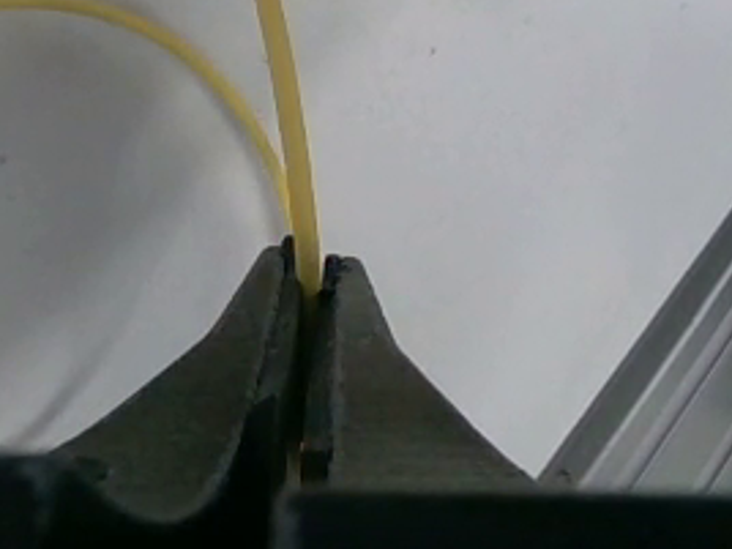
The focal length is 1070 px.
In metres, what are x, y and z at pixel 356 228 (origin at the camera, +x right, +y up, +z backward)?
(-0.002, 0.011, -0.246)

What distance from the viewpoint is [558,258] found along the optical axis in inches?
11.25

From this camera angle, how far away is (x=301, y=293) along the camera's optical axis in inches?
5.02

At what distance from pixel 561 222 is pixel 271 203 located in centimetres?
9.0

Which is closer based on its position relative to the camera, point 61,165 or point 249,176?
point 61,165

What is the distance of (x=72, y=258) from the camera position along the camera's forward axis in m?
0.207

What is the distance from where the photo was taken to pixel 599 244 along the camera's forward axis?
11.59 inches

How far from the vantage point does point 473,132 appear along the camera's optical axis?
263 millimetres

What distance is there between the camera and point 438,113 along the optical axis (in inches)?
10.03

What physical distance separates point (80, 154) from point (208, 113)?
1.13 inches

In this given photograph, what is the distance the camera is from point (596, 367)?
0.301m

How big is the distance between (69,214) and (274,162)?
4.5 cm

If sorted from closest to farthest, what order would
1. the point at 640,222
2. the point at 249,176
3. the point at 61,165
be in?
the point at 61,165, the point at 249,176, the point at 640,222

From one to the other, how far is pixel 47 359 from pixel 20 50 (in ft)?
0.193

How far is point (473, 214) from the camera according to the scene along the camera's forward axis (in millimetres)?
266

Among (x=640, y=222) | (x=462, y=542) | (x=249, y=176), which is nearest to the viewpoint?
(x=462, y=542)

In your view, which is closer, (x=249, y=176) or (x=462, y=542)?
(x=462, y=542)

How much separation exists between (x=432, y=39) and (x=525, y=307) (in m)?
0.075

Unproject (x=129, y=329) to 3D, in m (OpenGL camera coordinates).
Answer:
(-0.047, -0.010, -0.217)

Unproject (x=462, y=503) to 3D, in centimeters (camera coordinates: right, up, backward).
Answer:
(0.3, -0.7, -3.4)

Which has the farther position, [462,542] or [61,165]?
[61,165]

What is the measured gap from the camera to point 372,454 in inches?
3.24

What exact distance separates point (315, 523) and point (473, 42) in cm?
23.6
